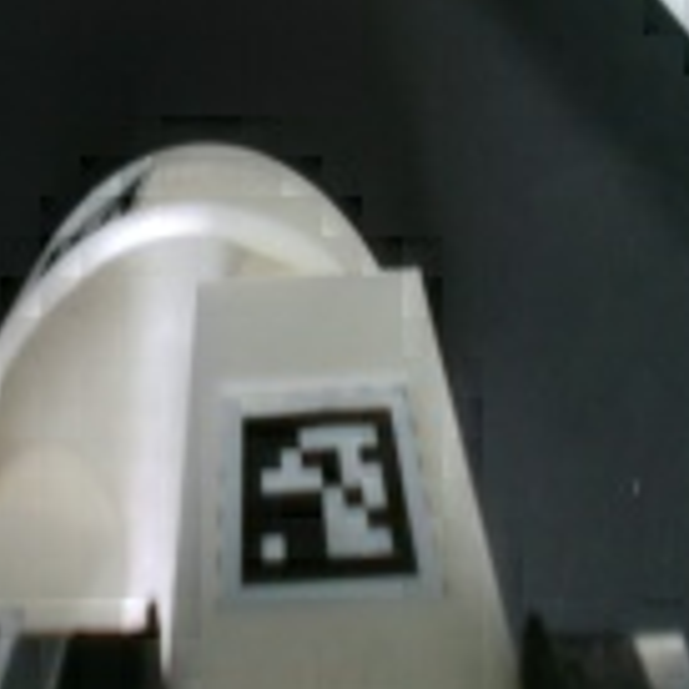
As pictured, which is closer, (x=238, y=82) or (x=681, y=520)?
(x=238, y=82)

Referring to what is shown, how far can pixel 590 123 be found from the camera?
16.5 cm

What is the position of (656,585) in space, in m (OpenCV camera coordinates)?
(0.070, 0.030, 0.187)

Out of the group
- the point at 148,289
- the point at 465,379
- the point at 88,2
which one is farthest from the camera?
the point at 465,379

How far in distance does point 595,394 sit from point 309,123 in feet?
0.23

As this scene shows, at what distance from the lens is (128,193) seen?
0.475ft

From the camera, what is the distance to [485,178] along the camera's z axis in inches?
6.49

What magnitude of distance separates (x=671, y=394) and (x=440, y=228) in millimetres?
56

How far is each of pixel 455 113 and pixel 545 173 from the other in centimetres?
2.0

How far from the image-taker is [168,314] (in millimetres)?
129

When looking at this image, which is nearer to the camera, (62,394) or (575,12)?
(62,394)

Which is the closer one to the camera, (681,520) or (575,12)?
(575,12)

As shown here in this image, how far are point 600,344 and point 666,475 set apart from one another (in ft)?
0.08

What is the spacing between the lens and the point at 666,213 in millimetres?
170

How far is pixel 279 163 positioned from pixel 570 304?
0.06 metres

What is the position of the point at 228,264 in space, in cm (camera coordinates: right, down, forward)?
(-1.9, -0.7, 12.9)

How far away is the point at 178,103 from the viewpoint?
155 millimetres

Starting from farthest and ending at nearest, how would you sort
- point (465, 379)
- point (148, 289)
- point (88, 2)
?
1. point (465, 379)
2. point (88, 2)
3. point (148, 289)

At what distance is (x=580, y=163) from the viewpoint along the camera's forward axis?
0.17 meters

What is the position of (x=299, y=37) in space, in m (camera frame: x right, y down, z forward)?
(-0.009, -0.034, 0.155)

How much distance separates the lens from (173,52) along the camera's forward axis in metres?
0.15

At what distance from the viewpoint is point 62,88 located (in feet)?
0.50
